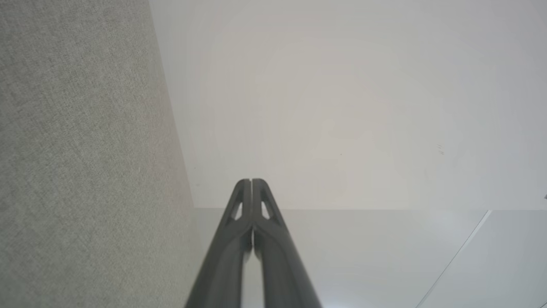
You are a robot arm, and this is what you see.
1. Taking the surface at <161, 163> as the reference, how far behind it is the surface at <177, 270> in depth?
64 mm.
2. From the camera, how far is the surface at <69, 191>?
158 mm.
3. Would the surface at <23, 156> be farther from the viewpoint than the surface at <123, 161>? (yes/no)
No.
4. Tell me the distance from the camera to the surface at <99, 268>.
193 mm.
